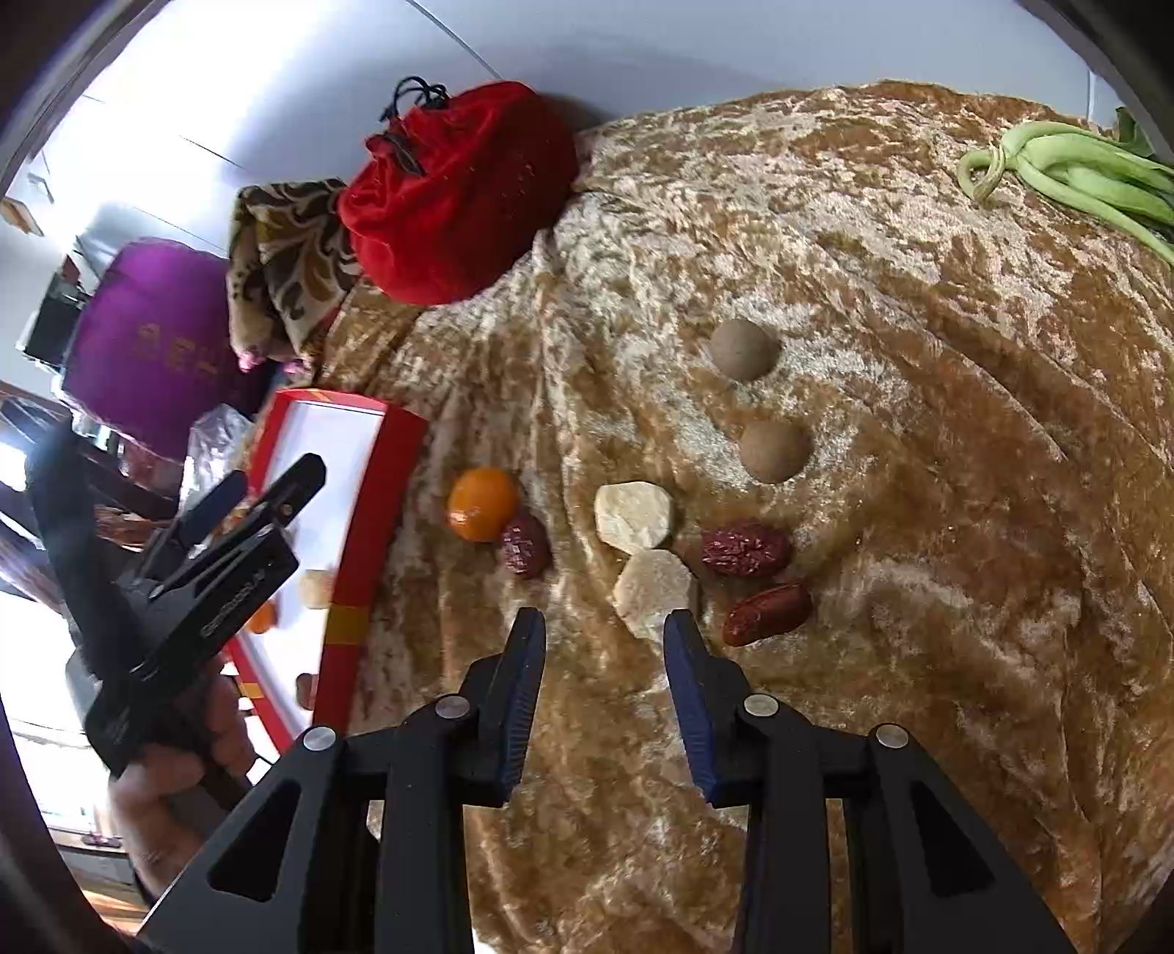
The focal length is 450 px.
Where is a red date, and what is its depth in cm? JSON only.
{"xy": [743, 548], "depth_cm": 14.3}
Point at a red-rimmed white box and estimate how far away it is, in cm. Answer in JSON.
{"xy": [332, 518], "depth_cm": 28.2}
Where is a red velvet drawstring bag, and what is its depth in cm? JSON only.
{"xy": [454, 194], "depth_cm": 19.4}
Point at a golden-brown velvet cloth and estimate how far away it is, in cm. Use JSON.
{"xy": [960, 432], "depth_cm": 11.4}
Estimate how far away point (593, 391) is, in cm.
18.6
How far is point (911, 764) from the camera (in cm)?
5.4
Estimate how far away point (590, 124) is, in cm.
24.7
